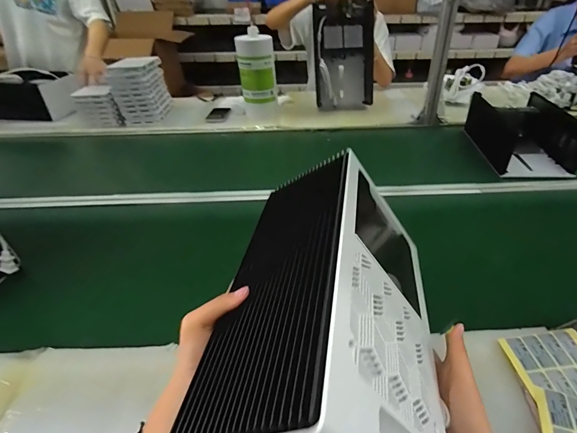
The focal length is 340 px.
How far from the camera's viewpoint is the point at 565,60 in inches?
50.62

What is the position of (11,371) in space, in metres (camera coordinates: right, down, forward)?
(-0.394, 0.224, 0.532)

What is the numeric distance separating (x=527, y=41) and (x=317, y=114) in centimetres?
112.2

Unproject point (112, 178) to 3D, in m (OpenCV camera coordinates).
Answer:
(-0.568, -0.124, 1.178)

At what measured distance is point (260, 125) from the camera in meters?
1.255

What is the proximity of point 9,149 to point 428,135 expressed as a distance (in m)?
1.457

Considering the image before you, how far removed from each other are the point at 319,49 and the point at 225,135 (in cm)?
44.6

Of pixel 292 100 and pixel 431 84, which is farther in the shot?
pixel 292 100

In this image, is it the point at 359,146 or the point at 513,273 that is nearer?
the point at 513,273

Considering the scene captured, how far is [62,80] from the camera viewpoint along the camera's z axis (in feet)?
4.648

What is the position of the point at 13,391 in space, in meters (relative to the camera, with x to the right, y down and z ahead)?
(-0.376, 0.243, 0.509)

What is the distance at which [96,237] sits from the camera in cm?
86.3

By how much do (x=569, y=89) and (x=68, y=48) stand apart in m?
2.056

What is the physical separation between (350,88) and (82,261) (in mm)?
1068

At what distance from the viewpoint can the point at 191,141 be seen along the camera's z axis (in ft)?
3.998

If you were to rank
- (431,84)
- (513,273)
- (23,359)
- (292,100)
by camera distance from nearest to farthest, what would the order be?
(23,359), (513,273), (431,84), (292,100)

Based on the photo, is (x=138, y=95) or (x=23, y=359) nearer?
(x=23, y=359)

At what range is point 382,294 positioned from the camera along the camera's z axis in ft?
1.064

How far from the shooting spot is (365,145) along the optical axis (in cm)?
121.9

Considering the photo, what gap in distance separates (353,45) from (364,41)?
43 mm

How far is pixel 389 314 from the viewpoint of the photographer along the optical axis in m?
0.319

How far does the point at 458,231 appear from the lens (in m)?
0.900

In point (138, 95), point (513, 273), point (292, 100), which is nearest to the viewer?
point (513, 273)
